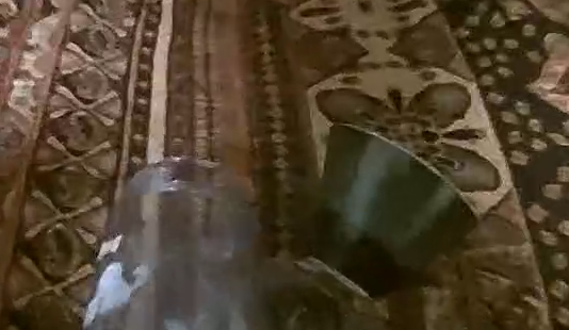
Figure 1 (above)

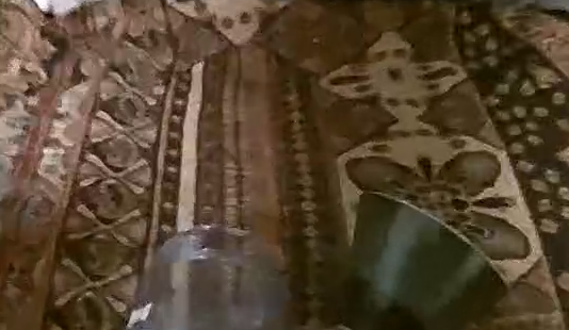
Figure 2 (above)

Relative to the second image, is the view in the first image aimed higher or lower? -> lower
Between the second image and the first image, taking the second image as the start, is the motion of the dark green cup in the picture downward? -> no
